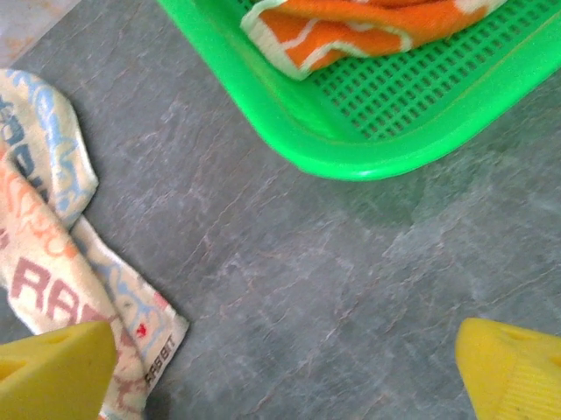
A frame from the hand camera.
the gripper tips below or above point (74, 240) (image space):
below
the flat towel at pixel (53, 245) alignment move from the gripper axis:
8.0 in to the left, 3.5 in down
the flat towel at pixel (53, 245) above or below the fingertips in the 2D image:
above
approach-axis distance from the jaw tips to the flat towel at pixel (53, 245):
7.3 in
